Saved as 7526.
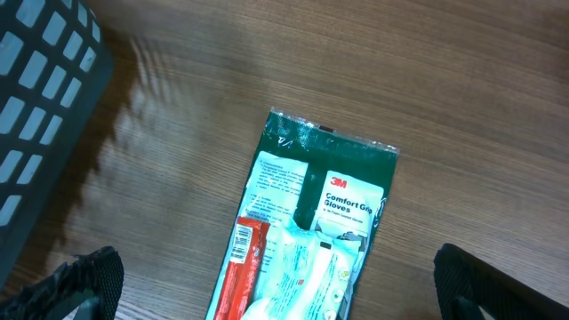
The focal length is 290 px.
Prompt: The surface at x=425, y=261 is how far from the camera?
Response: 288 mm

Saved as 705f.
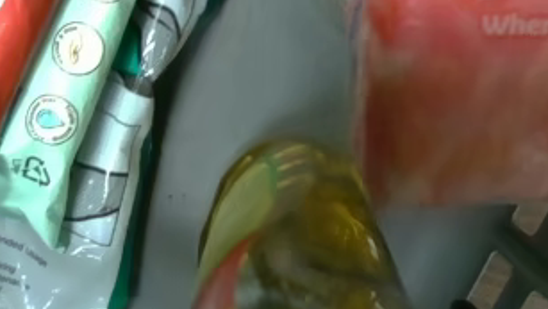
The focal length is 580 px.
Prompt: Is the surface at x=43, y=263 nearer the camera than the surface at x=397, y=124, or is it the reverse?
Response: the surface at x=397, y=124

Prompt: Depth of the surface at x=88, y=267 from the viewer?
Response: 178 mm

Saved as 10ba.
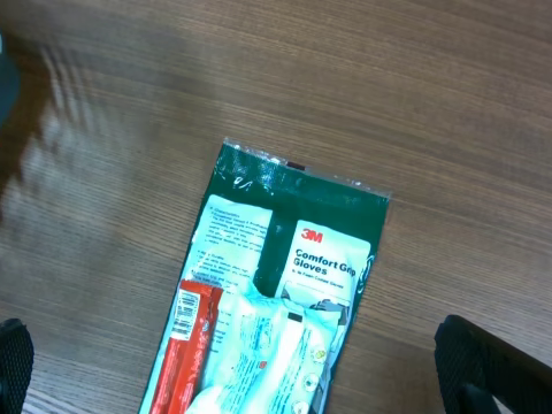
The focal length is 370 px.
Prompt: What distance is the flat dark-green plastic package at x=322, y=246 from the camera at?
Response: 286 mm

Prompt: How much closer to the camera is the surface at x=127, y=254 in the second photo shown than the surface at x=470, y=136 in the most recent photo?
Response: 154 mm

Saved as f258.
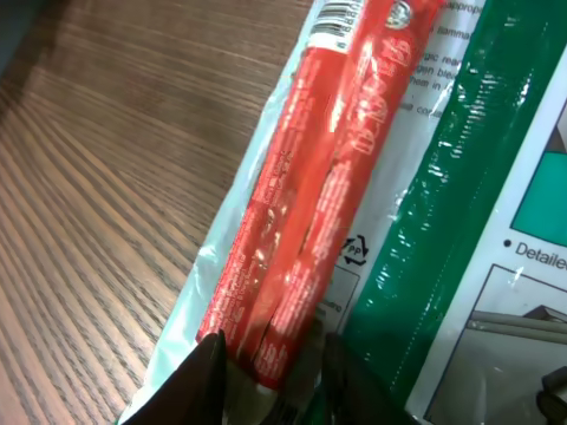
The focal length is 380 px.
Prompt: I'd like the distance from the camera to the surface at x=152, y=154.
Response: 154 mm

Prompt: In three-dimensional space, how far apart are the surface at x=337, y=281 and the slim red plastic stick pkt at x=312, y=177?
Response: 28 mm

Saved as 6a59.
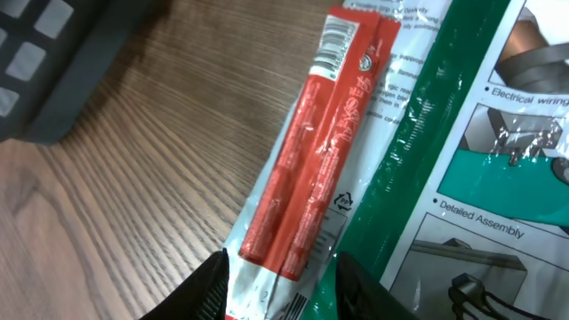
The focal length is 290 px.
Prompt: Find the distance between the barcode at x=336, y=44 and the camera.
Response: 128 mm

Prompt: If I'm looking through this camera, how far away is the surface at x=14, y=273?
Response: 231 mm

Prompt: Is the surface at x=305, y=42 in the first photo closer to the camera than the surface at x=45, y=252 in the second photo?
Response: no

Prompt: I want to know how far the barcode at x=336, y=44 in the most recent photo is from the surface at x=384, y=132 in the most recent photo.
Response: 44 mm

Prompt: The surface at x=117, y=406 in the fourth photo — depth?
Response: 134 mm

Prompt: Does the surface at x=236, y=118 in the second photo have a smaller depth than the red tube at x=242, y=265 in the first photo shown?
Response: yes

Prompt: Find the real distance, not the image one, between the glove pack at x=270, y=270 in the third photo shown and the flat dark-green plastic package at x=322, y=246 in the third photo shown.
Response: 43 mm

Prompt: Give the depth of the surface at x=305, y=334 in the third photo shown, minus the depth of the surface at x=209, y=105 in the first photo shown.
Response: -55 mm

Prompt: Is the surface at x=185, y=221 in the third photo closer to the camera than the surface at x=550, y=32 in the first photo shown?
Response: yes

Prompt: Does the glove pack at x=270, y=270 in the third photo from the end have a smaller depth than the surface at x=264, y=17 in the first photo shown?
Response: yes

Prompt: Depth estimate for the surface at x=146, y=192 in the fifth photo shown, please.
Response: 191 mm

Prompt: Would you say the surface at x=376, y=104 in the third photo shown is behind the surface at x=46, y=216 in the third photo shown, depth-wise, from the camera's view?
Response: yes

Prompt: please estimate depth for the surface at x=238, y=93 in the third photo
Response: 314 mm

